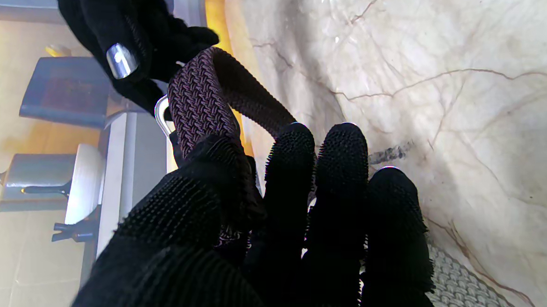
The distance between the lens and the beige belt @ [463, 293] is 12 centimetres.
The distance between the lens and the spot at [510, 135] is 11 centimetres.
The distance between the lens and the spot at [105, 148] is 45 centimetres.
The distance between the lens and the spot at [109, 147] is 45 centimetres.
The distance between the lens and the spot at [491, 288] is 12 centimetres.
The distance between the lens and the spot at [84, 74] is 52 centimetres.
